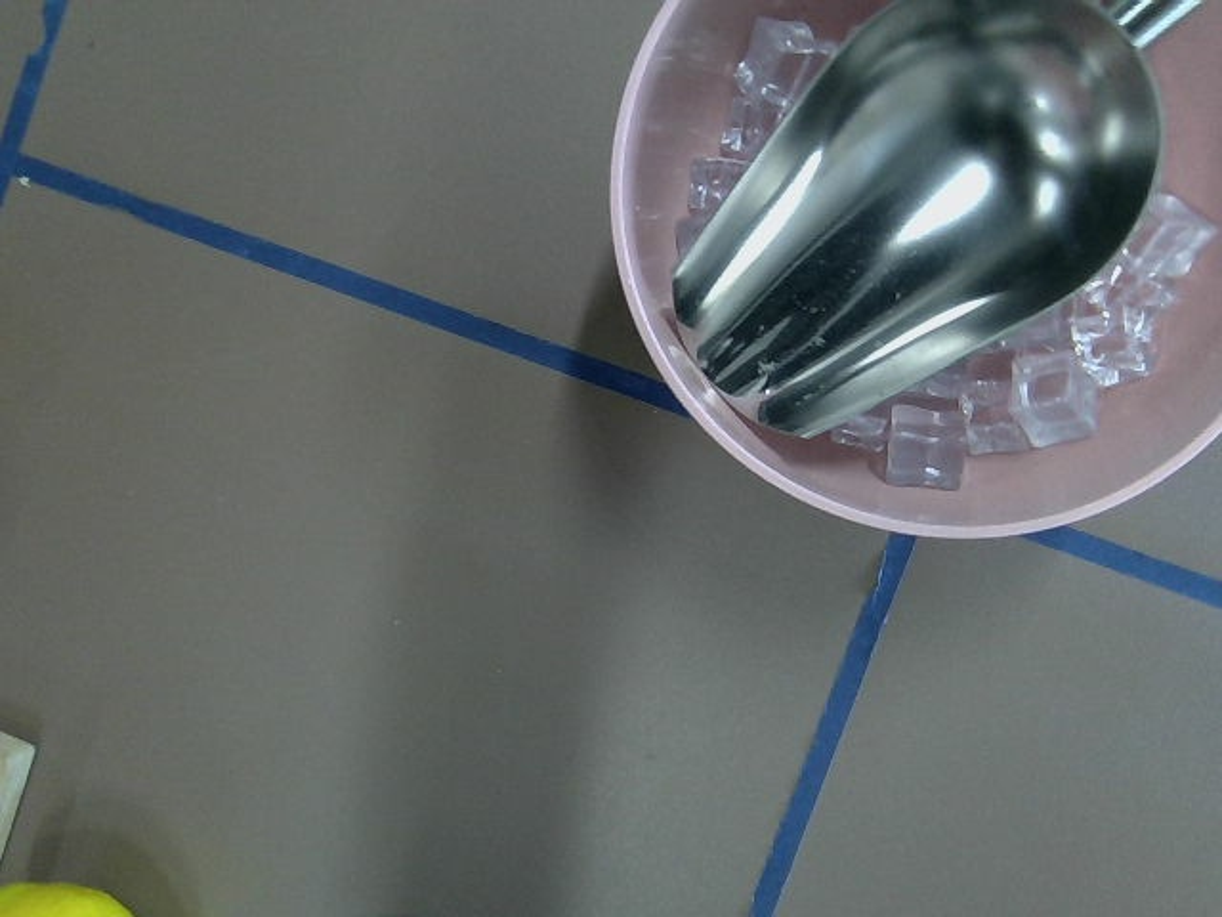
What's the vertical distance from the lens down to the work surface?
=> 357 mm.
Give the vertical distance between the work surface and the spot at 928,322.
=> 77 mm.
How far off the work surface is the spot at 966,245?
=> 81 mm.
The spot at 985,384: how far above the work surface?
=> 47 mm.
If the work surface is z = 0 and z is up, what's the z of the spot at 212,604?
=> 0 mm.
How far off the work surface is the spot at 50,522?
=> 0 mm.
